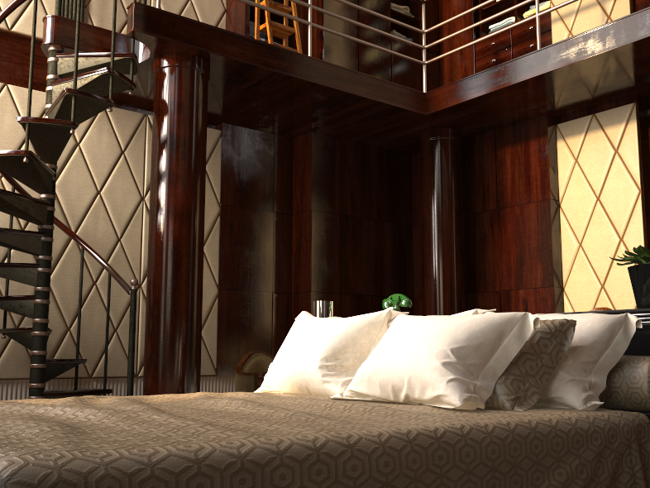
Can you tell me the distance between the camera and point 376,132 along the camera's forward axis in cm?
561

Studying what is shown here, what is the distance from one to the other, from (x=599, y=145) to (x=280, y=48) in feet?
7.29

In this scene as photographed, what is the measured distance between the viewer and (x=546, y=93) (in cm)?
477

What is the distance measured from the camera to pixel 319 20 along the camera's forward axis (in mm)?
5550

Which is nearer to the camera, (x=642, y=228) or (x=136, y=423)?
(x=136, y=423)

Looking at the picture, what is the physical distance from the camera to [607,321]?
6.83ft

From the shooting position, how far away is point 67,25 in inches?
161

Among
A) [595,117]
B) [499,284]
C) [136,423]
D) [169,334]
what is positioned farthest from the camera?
[499,284]

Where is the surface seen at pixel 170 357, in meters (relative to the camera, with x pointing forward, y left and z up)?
(3.90, 0.82, -0.61)

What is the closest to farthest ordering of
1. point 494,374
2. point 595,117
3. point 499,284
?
point 494,374 < point 595,117 < point 499,284

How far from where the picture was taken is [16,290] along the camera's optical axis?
14.2 ft

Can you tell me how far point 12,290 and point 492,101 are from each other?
326cm

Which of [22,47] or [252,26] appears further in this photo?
[252,26]

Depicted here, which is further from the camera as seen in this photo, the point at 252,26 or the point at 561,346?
the point at 252,26

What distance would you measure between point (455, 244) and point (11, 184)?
3008 mm

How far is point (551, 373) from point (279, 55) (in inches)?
119

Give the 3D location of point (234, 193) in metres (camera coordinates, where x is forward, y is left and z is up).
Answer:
(5.36, 0.66, 0.37)

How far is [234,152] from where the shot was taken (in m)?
5.40

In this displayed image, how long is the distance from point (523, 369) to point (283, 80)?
3.04 m

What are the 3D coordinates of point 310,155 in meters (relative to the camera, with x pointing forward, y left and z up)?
(5.55, 0.11, 0.67)

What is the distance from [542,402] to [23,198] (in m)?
2.84

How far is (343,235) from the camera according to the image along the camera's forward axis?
5.64 m

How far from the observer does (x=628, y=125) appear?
4.77 metres
